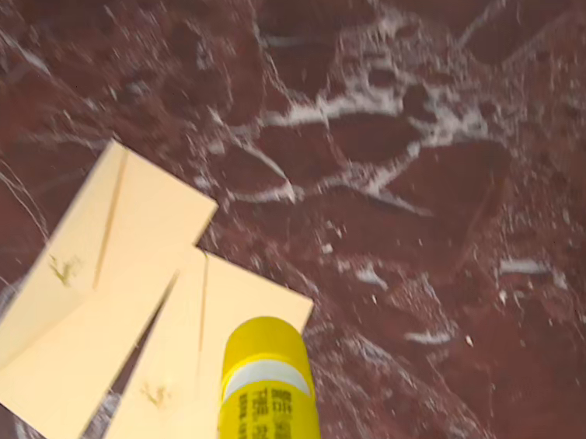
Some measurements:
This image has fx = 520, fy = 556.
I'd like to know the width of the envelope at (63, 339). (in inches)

roughly 4.3 in

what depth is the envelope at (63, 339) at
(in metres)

roughly 0.429 m

